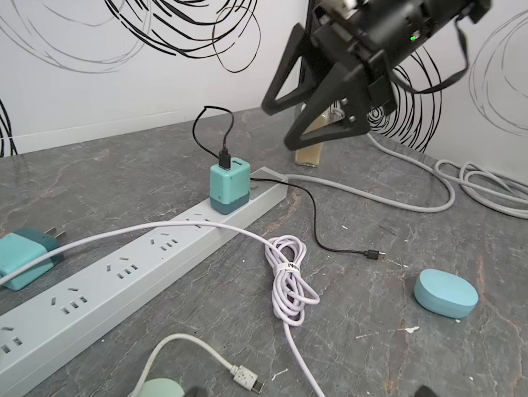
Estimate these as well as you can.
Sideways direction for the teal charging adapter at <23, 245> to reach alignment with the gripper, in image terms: right.
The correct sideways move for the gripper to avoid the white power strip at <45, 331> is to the right.
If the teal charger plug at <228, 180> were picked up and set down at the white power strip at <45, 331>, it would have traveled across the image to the left.
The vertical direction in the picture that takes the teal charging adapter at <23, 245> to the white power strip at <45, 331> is down.
